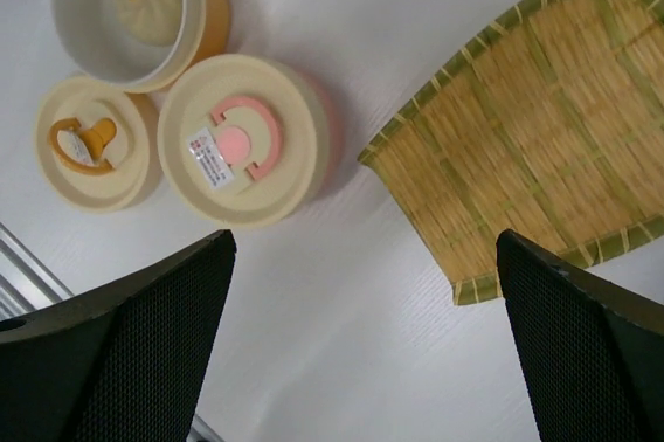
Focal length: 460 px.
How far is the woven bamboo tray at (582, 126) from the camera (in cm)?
28.6
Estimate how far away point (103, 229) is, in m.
0.405
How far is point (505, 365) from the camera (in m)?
0.348
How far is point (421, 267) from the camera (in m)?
0.351
